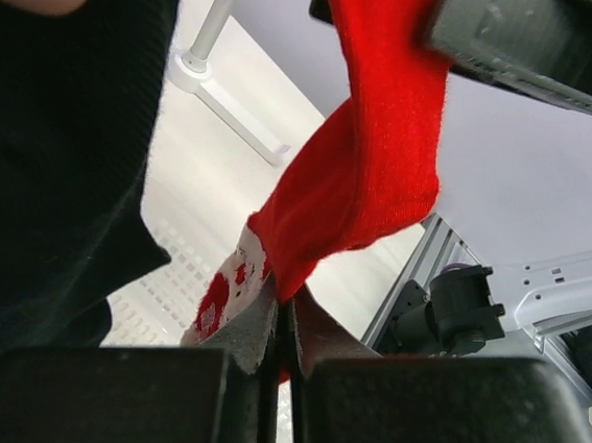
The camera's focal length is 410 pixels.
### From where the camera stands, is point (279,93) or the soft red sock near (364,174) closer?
the soft red sock near (364,174)

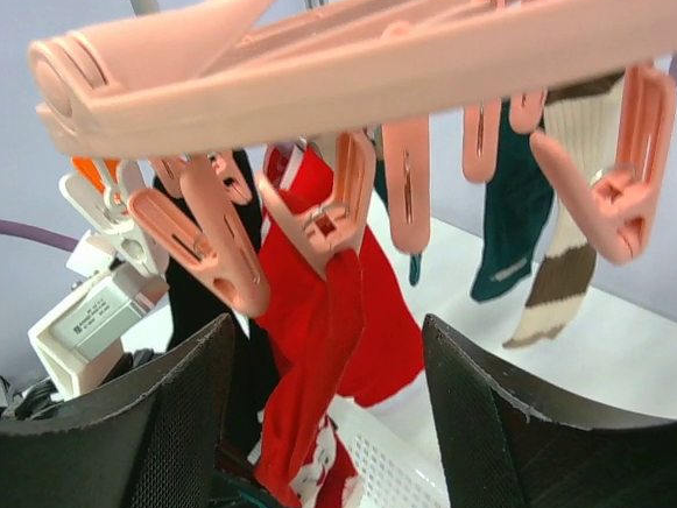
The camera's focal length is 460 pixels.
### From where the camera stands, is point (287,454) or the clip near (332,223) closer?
the clip near (332,223)

